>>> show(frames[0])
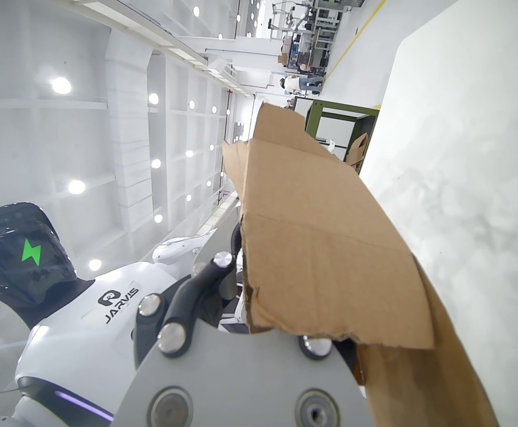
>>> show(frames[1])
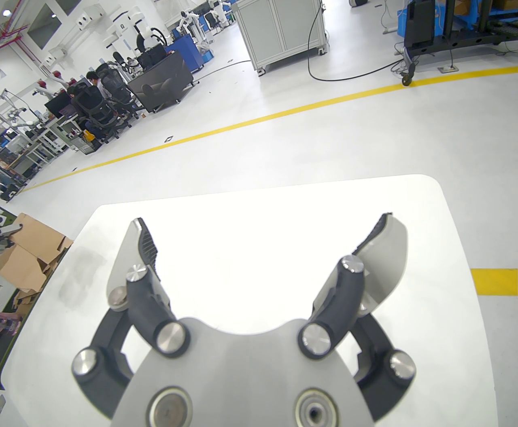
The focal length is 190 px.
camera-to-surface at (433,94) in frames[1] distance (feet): 4.0
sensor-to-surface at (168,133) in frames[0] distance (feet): 16.5
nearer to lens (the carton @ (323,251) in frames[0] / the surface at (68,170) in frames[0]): carton @ (323,251) in frames[0]
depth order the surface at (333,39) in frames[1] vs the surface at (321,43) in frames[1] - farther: surface at (333,39) in frames[1]
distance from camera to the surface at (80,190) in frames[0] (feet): 11.8
